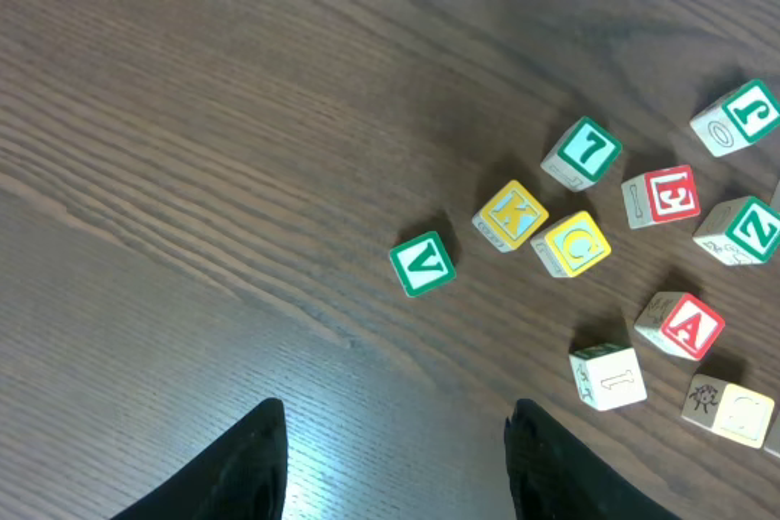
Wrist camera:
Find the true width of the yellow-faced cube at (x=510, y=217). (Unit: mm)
34 millimeters.
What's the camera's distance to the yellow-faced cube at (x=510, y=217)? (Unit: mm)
271 millimeters.
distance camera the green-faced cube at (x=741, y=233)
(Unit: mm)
272 millimeters.
